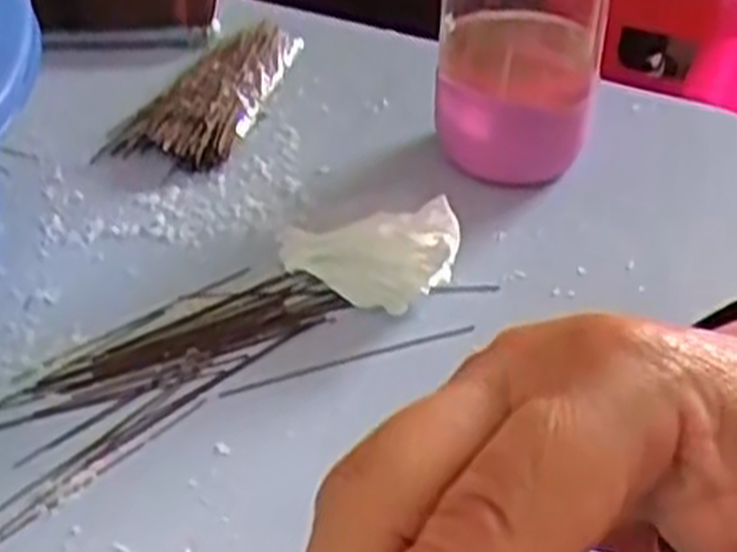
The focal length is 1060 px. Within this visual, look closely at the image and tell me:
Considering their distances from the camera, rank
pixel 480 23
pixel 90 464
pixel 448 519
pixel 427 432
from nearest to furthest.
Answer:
pixel 448 519 < pixel 427 432 < pixel 90 464 < pixel 480 23

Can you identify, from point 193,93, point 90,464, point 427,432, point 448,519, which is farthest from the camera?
point 193,93

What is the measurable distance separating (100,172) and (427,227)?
0.163 meters

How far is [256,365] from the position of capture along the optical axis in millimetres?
396

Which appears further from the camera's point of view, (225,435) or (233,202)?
(233,202)

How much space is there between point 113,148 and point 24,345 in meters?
0.122

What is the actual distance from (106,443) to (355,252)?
4.58 inches

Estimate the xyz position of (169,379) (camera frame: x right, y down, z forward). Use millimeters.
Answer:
(-72, 37, 390)

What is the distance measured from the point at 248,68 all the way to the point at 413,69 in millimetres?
84

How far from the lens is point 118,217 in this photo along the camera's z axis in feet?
1.510

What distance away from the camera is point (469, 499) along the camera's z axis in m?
0.169

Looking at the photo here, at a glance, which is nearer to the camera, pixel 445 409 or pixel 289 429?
pixel 445 409

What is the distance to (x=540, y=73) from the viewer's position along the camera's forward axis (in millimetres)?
453

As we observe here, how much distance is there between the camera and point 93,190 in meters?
0.475

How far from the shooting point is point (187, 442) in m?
0.370

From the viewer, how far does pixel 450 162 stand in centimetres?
47.1

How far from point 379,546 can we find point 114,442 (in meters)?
0.210

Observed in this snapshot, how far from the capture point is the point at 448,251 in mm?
403

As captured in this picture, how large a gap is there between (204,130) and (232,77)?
0.045 m

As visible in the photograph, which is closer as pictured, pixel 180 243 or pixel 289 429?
pixel 289 429

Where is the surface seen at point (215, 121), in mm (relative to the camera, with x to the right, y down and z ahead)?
(-69, -70, 490)

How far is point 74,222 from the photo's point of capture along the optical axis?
45.9 cm

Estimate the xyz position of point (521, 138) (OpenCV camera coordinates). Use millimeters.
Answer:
(64, -57, 441)
